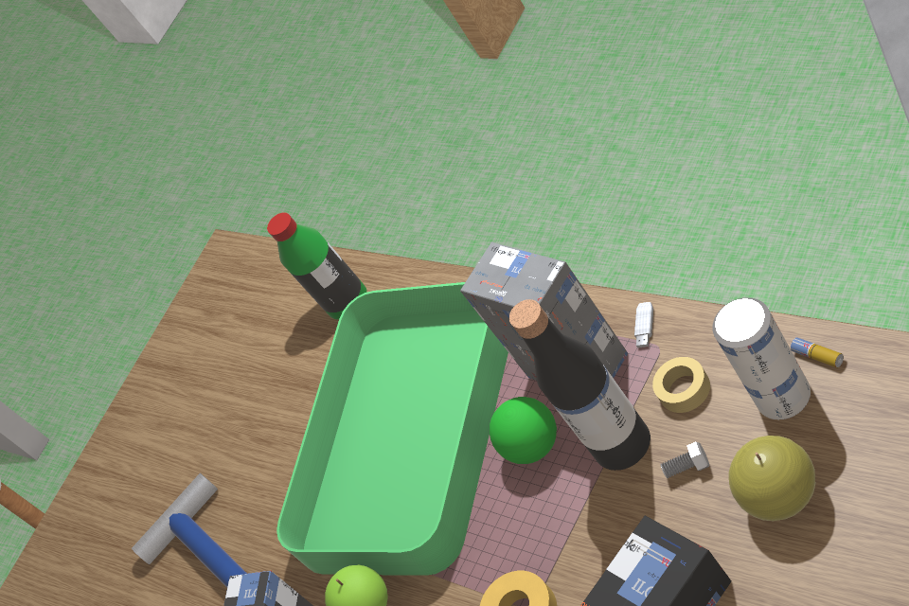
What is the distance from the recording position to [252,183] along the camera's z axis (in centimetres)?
328.9

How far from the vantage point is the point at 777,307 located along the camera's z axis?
2495mm

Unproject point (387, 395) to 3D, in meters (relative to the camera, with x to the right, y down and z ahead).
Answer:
(-0.073, 0.100, 1.694)

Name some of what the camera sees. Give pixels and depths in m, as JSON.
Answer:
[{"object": "box", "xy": [553, 292], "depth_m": 1.462}]

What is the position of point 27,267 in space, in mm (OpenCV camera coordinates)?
(-954, -79, 3482)

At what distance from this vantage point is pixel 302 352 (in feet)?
5.90

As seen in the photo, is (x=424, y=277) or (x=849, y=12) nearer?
(x=424, y=277)

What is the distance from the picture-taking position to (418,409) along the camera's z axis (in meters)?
1.66

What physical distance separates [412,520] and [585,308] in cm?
28.4

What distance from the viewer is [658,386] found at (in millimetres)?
1517

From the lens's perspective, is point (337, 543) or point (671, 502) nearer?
point (671, 502)

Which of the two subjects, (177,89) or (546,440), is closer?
(546,440)

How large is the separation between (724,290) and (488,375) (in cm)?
104.1

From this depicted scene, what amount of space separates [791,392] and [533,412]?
0.822 feet

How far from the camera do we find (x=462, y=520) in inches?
60.65

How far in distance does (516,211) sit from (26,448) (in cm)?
107.8

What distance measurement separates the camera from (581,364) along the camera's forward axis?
4.590ft

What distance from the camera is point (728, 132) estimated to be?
9.047ft
